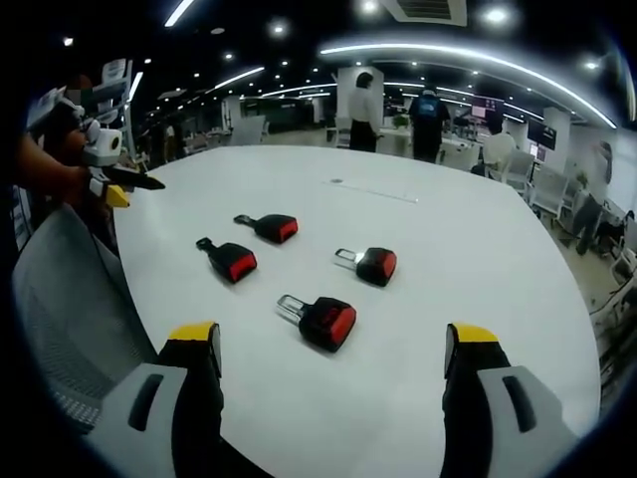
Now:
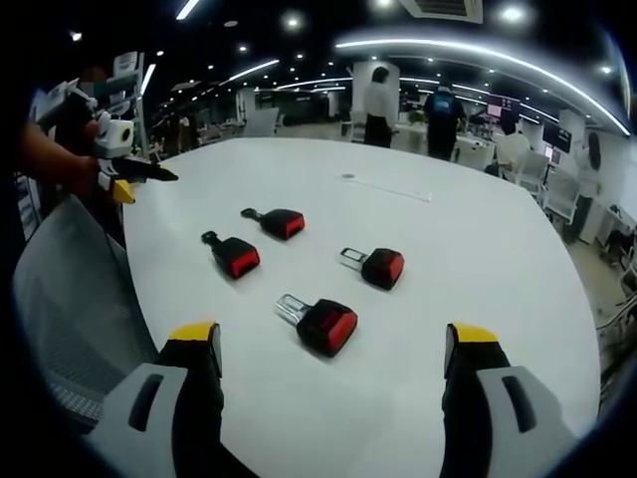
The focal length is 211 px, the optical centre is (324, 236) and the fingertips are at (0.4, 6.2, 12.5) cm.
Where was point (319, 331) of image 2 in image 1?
[321, 327]
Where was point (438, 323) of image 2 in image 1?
[433, 319]
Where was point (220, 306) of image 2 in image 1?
[219, 309]
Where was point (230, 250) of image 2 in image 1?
[227, 255]
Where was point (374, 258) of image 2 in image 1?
[368, 257]
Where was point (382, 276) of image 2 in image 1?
[377, 274]
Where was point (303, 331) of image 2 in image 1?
[304, 328]
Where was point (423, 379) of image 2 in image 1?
[422, 376]
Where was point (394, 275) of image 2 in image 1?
[388, 272]
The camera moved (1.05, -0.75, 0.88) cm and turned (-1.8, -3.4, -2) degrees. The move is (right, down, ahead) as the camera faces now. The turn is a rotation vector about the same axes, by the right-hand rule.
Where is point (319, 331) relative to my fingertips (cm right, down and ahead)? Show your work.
In image 1: (321, 327)
Lens distortion: small
With the camera's turn undone = (321, 327) rotated by (1.8, 3.4, 2) degrees = (330, 319)
Disparity in y = 319 - 331 = -12 px
Pixels from centre = 319 - 236 = 83 px
Depth = (focal length * move down - pixels from centre * move ahead) / disparity = (211 * (-0.75) - 83 * 0.88) / (-12) = (-158.25 - 73.04) / (-12) = -231.29 / (-12) = 19.3 cm
Right of the camera ~ -0.5 cm
Down from the camera ~ 9.3 cm
Offset = (right, down, depth) - fingertips = (-0.5, 9.3, 19.3) - (0.4, 6.2, 12.5) = (-0.9, 3.1, 6.8) cm
Between the fingers? no
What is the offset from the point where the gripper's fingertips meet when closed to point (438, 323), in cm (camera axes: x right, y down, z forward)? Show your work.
In image 1: (433, 319)
Lens distortion: too large to triangulate
Depth ~ 21.3 cm
Right of the camera ~ 13.7 cm
Down from the camera ~ 10.5 cm
Offset = (right, down, depth) - fingertips = (13.7, 10.5, 21.3) - (0.4, 6.2, 12.5) = (13.3, 4.3, 8.8) cm
Between the fingers? no
